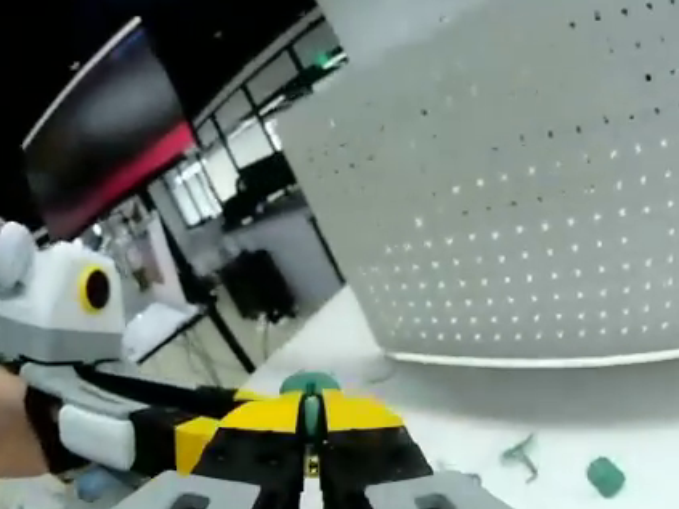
How far from the point at (331, 312) is the point at (196, 305)? Measure in inches.
14.2

Is the point at (196, 305) more distant from the camera than 70 in? Answer yes or no.
no

What's the distance to the point at (260, 129) from the camera position? Measure in inches.
178.4

Judging by depth only, is the point at (90, 334) nearer to the viewer than the point at (331, 312)? Answer yes or no.
yes

If I'm looking through this camera, how far away is the point at (97, 201)? Measure in inches.
25.7

From where the camera is, is the point at (101, 296) the more distant one compared to the point at (400, 101)? Answer yes or no.
no

Estimate, in the real 3D scene, the distance from the point at (90, 334) to the point at (97, 201). Measure in inches.
27.4

Kindly provide the distance between the point at (260, 129) and the point at (400, 101). Measure in inches.
185.1

